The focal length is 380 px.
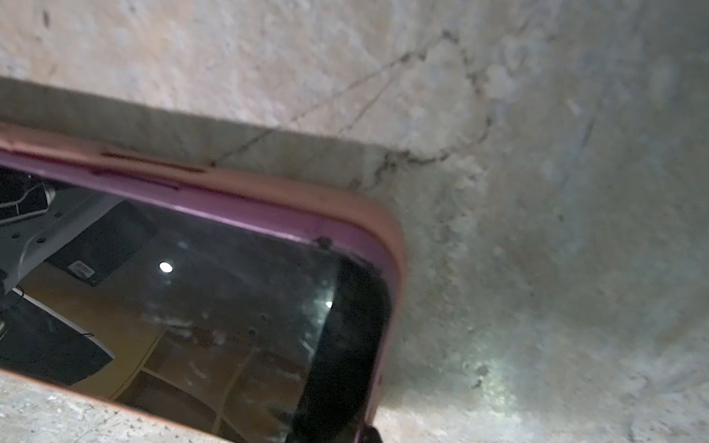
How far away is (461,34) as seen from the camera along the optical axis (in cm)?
6.3

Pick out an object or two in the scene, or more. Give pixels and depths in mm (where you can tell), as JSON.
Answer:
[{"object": "phone", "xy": [155, 297], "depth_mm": 81}, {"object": "case", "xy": [243, 194]}]

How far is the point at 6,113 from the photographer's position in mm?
79

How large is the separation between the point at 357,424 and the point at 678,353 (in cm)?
6.9

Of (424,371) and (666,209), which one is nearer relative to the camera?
(666,209)

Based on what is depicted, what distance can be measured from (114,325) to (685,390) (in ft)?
0.431

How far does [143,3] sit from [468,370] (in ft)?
0.329

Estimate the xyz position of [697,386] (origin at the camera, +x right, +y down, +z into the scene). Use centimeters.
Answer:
(7.4, 3.4, 8.6)

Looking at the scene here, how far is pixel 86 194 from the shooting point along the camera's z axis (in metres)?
0.070

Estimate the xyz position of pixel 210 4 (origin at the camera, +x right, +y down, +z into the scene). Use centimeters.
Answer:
(-2.5, -3.5, 6.5)

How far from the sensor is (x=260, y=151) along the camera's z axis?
75mm

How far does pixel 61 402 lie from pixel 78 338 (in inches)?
2.41

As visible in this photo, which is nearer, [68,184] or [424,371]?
[68,184]

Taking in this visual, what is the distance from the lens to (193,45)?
0.068 metres

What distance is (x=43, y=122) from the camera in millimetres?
79

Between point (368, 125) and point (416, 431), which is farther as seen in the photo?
point (416, 431)

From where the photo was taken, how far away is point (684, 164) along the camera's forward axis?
67 mm

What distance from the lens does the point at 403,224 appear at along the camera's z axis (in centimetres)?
7.8
